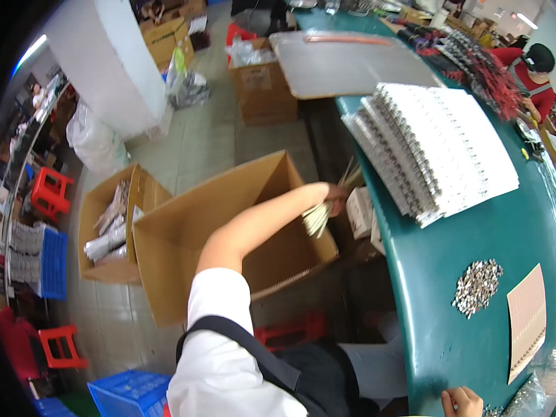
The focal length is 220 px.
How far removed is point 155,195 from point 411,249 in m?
0.972

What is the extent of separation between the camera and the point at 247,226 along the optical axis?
13.83 inches

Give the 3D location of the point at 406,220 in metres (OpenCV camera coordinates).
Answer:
(0.223, 0.019, 0.329)

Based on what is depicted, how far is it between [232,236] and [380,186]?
0.890 feet

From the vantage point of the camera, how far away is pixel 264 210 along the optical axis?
383mm

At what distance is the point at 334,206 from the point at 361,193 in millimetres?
93

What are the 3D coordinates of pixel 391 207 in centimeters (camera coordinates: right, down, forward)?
(19.8, -0.5, 34.0)

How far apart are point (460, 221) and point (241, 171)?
59.7 cm

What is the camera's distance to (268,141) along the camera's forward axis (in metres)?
1.314

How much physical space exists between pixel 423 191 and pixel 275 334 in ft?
2.722

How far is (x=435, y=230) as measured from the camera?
311mm

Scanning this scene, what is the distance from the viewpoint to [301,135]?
1.287m

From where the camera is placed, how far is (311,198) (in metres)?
0.442

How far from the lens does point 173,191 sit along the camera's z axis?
122.9 centimetres

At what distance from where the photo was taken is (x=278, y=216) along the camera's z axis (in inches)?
15.43

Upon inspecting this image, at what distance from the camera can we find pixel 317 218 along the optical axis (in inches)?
17.55

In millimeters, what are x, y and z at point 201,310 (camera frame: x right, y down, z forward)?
(-90, 112, 212)
